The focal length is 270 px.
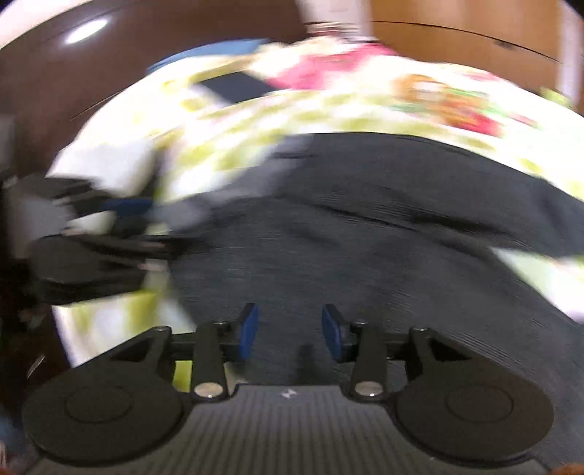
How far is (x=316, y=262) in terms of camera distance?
0.24 metres

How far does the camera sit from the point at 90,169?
35.3cm

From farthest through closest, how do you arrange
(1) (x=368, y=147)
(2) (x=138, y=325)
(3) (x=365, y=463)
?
(1) (x=368, y=147) > (2) (x=138, y=325) > (3) (x=365, y=463)

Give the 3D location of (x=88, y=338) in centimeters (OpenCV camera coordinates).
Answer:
(-25.8, 12.2, 26.6)

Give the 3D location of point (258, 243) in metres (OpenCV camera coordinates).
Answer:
(-0.029, -0.001, 0.265)

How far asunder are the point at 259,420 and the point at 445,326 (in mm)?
188

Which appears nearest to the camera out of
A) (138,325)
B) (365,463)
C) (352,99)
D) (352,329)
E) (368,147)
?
(365,463)

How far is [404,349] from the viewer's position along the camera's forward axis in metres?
0.08

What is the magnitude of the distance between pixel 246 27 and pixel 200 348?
128.1cm

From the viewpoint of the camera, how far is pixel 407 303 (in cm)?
20.3

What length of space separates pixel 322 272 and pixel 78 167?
436 mm

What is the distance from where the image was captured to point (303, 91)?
0.64 meters

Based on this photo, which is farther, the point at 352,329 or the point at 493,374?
the point at 352,329

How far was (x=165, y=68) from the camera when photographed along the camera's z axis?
605 millimetres

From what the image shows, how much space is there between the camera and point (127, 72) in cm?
66.0

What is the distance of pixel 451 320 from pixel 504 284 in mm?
67

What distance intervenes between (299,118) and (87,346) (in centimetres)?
53.1

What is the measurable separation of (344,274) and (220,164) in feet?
0.90

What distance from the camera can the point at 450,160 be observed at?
10.77 inches

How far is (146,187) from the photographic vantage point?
37.9cm

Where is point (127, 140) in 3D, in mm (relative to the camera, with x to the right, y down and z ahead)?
(-292, -189, 408)

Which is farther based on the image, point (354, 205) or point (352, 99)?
point (352, 99)

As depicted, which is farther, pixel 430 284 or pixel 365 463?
pixel 430 284
